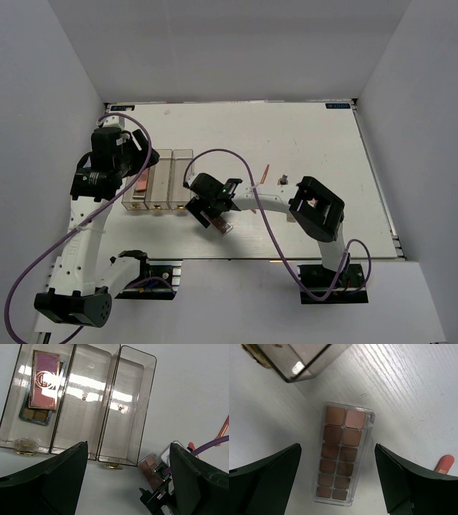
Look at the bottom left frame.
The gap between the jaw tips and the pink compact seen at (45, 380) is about 26 cm.
